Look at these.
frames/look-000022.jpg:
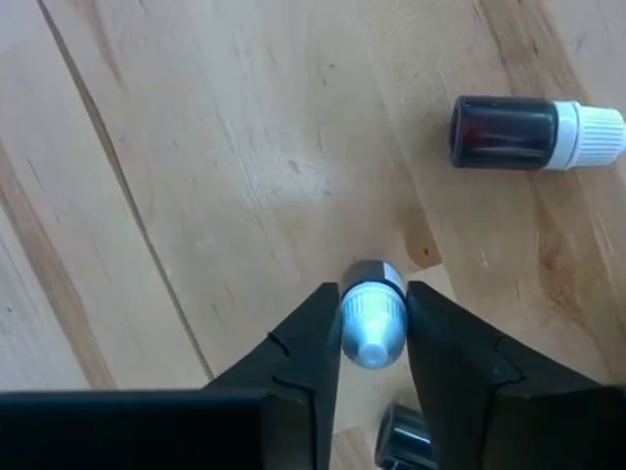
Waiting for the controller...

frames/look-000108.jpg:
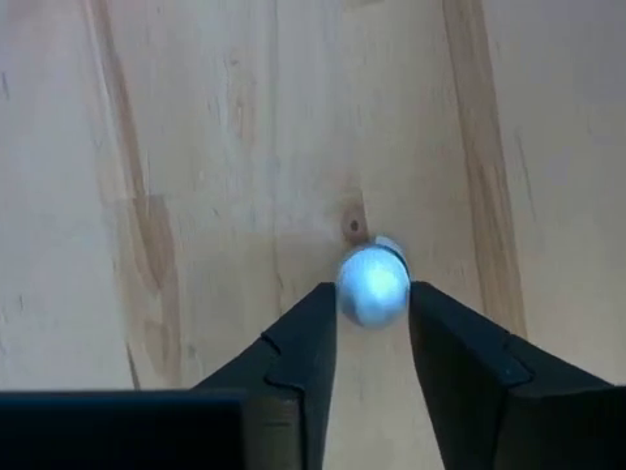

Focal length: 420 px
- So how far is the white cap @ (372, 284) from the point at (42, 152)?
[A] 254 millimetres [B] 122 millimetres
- B
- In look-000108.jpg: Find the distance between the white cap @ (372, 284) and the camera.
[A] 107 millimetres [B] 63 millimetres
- A
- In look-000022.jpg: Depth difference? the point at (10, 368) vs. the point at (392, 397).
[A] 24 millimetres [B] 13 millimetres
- A
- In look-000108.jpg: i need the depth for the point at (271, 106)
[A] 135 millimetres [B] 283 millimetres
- A
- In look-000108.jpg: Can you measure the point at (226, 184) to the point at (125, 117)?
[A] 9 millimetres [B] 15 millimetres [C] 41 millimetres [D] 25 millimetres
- C
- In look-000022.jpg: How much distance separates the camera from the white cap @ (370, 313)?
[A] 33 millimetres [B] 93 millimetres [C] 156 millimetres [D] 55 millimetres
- B
